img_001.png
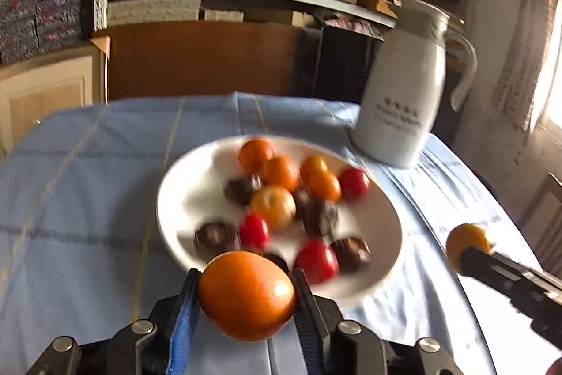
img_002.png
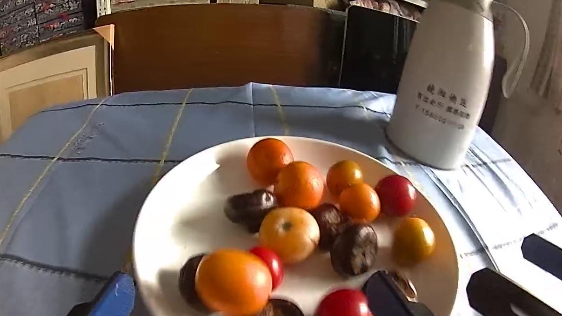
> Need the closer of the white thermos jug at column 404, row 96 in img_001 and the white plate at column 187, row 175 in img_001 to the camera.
the white plate
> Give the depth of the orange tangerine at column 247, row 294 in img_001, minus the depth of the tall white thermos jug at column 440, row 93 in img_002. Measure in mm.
-204 millimeters
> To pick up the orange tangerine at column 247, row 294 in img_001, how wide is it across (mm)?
38 millimeters
